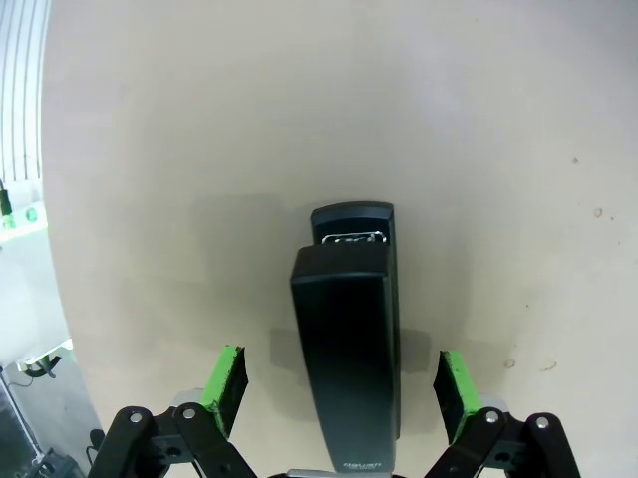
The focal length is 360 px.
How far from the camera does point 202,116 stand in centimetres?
14.7

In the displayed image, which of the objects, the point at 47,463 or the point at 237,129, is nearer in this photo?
the point at 237,129

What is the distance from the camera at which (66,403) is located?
1840 millimetres

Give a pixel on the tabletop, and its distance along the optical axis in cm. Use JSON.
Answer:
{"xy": [519, 120], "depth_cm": 12.3}

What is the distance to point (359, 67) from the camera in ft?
0.426

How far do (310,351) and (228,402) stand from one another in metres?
0.035

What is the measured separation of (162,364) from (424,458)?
16.1 centimetres

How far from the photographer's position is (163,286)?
17.3cm

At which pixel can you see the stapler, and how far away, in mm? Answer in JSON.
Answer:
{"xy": [346, 338], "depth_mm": 106}

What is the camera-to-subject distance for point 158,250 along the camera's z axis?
16.8cm

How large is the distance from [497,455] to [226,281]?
134 millimetres

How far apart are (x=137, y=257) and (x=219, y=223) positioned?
5.5 cm

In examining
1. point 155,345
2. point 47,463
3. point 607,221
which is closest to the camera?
point 607,221

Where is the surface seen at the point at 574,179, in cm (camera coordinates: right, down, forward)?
(10.9, -2.8, 12.4)

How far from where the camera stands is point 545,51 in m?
0.113

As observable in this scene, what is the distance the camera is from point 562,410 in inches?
6.01

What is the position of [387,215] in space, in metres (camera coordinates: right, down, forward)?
(0.026, -0.011, 0.135)

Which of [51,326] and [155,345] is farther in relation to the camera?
[51,326]

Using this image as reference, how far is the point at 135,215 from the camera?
166 millimetres
